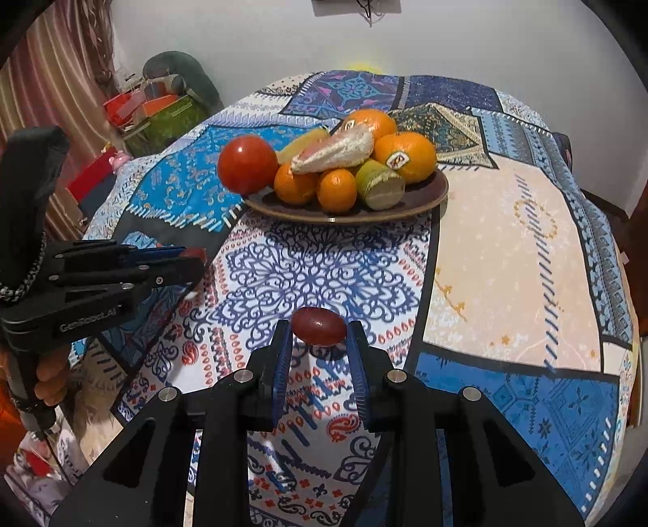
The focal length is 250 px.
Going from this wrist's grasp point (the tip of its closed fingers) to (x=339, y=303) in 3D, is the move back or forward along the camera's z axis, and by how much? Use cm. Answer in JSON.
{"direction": "forward", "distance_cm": 2.4}

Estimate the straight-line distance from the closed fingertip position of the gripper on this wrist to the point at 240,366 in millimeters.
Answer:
52

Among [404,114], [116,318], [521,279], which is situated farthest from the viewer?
[404,114]

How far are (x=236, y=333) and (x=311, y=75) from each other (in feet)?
1.855

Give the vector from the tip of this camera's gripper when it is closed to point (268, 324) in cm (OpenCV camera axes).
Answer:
(-3.1, -0.2, 2.4)

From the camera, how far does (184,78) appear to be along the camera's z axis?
3.308ft

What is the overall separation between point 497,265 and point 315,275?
0.447ft

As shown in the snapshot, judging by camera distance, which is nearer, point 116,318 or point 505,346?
point 116,318

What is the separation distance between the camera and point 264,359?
88 mm

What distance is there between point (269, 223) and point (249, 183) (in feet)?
0.141

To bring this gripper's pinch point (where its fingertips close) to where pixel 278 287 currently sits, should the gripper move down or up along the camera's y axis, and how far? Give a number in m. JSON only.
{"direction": "up", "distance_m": 0.024}

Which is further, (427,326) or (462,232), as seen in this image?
(462,232)

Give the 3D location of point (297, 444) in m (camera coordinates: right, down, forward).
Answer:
(-0.010, 0.088, 0.104)

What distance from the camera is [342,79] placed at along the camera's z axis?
43.9 centimetres

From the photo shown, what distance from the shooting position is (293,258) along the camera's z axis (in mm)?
185

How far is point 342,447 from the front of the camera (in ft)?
0.331

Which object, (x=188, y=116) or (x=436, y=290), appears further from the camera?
(x=188, y=116)

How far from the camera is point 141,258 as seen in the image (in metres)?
0.149

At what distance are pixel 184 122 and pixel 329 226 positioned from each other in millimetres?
1500

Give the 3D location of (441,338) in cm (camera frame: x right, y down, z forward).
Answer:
(7.4, 4.1, 13.1)

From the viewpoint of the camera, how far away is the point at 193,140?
1.302 feet

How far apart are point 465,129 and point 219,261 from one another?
0.386 metres

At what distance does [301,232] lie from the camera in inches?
7.81

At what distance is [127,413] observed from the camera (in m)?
0.116

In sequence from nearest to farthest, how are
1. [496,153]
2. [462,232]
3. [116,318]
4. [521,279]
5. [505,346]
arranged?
1. [116,318]
2. [505,346]
3. [521,279]
4. [462,232]
5. [496,153]

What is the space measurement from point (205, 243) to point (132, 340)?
11.0 cm

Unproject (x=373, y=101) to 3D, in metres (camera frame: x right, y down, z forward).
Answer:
(0.110, -0.324, 0.400)
